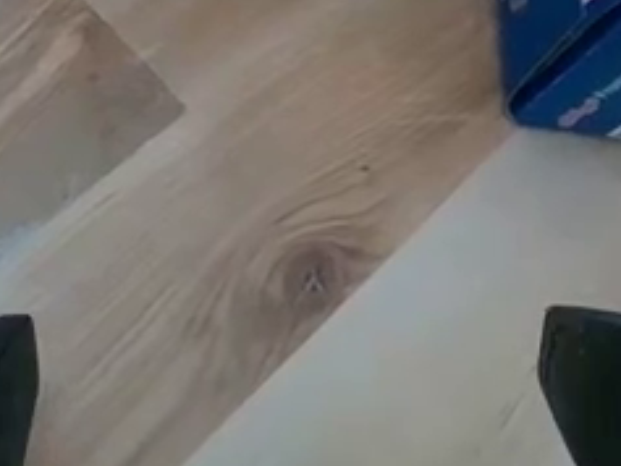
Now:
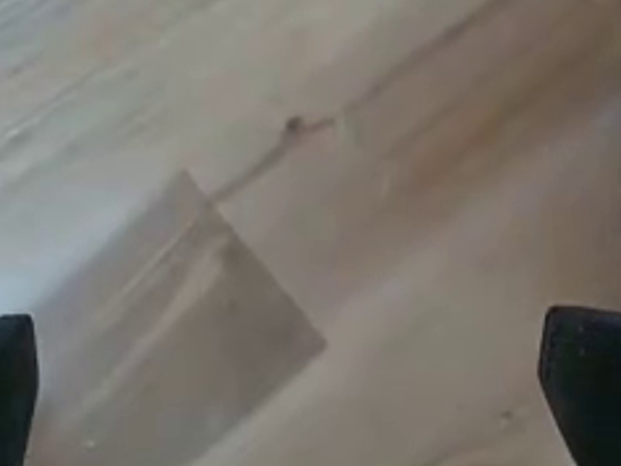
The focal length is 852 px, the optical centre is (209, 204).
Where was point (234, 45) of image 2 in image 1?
out of view
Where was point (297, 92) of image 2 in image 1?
out of view
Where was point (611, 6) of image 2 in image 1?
out of view
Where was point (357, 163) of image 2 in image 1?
out of view
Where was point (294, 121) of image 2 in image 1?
out of view
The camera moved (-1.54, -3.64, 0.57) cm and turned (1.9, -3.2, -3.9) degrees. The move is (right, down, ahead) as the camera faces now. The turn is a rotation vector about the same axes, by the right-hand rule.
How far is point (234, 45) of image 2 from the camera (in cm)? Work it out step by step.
Same point in image 1: out of view, so can't triangulate
Depth by eye ≈ 17.0 cm
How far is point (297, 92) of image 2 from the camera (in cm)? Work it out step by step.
Same point in image 1: out of view, so can't triangulate
Depth by eye ≈ 16.8 cm
